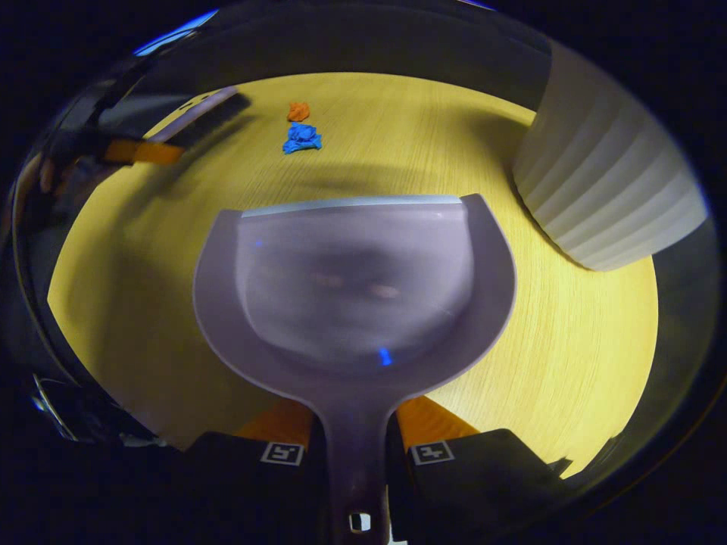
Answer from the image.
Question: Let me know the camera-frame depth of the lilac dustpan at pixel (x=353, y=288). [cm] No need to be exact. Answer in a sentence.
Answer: In this image, the depth of the lilac dustpan at pixel (x=353, y=288) is roughly 16 centimetres.

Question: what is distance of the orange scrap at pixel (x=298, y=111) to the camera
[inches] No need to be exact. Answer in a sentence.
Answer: The orange scrap at pixel (x=298, y=111) lies at roughly 9 inches from the camera.

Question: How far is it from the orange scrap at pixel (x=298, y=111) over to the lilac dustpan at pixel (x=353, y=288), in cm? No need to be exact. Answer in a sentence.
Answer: A straight line from the orange scrap at pixel (x=298, y=111) to the lilac dustpan at pixel (x=353, y=288) would be 27 centimetres long.

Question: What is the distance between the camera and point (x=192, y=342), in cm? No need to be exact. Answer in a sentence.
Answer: From the viewpoint of this photo, point (x=192, y=342) is 15 centimetres away.

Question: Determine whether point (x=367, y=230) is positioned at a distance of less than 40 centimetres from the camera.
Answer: Yep

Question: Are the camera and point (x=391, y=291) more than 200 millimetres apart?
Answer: Nope

